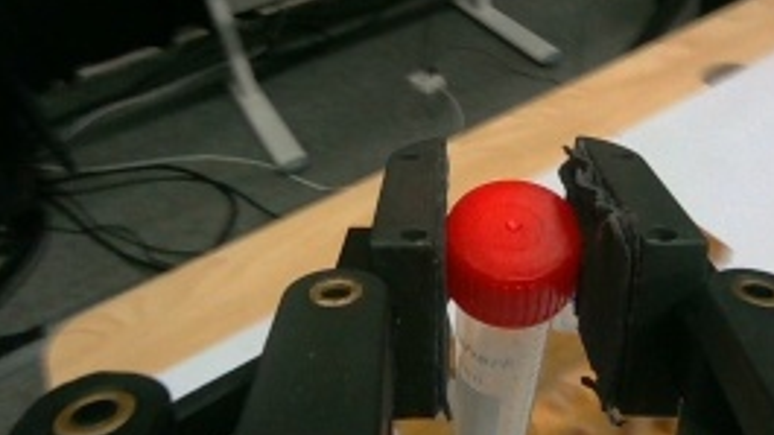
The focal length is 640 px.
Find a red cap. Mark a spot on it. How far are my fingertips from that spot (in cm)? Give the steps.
Where the fingertips would meet: at (508, 209), depth ≈ 11.2 cm
Red cap: at (512, 226), depth ≈ 9.5 cm
Forward = object depth − fingertip depth = 9.5 − 11.2 = -1.7 cm
Right of the fingertips ≈ -0.1 cm
Down from the fingertips ≈ 0.2 cm
Distance = √(forward² + right² + down²) = √((-1.7)² + (-0.1)² + 0.2²) = 1.7 cm
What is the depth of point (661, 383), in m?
0.080
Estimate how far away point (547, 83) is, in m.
1.636
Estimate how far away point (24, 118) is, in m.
1.301
